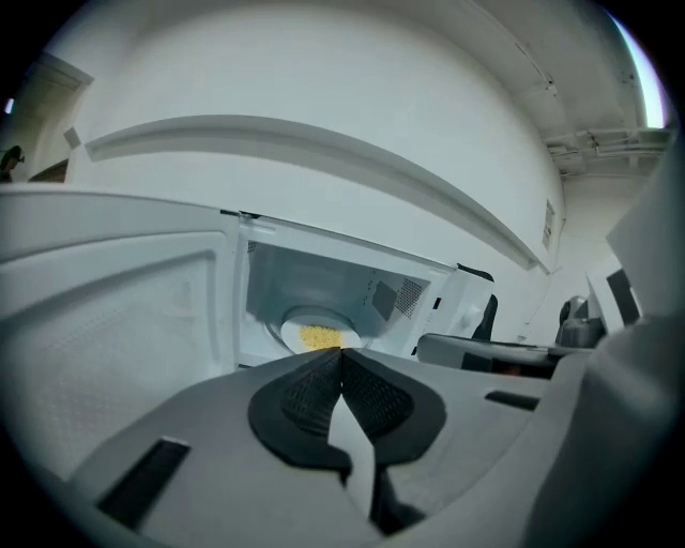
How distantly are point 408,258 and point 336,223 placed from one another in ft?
2.278

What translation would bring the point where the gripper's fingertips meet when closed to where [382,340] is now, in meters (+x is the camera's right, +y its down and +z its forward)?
(0.082, 0.102, 0.229)

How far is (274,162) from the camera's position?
720 millimetres

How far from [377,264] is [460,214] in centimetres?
117.6

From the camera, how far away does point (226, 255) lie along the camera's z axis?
0.489 feet

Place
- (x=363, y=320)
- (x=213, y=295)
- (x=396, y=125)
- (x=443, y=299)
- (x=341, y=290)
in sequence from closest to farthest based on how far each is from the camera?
1. (x=213, y=295)
2. (x=443, y=299)
3. (x=363, y=320)
4. (x=341, y=290)
5. (x=396, y=125)

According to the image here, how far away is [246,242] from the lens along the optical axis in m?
0.178

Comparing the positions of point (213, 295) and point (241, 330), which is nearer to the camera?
point (213, 295)

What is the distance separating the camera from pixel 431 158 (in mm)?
701

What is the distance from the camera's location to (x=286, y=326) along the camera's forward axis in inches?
12.14

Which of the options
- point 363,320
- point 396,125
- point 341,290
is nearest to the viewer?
point 363,320

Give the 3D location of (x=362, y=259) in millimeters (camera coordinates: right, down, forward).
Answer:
(26, -16, 210)

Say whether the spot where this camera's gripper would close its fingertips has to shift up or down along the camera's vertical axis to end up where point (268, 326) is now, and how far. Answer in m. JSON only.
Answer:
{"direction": "down", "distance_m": 0.056}

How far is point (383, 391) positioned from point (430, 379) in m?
0.024

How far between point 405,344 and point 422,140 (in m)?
0.970

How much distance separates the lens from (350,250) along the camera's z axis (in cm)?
20.3

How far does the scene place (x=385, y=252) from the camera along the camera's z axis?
0.212 m

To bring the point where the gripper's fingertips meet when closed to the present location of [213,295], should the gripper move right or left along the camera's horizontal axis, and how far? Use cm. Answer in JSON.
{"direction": "left", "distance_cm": 14.3}

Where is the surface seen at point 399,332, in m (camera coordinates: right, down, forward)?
(0.112, 0.118, 0.293)

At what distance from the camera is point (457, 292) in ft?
0.760

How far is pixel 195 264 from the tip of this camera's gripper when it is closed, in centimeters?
14.6

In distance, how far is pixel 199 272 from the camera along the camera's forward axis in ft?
0.385

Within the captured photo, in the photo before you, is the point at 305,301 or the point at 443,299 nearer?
the point at 443,299

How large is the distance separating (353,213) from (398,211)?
0.907 feet

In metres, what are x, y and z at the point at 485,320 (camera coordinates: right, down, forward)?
(0.994, 0.340, 0.881)

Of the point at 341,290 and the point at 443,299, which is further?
the point at 341,290

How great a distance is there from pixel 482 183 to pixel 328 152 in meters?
0.997
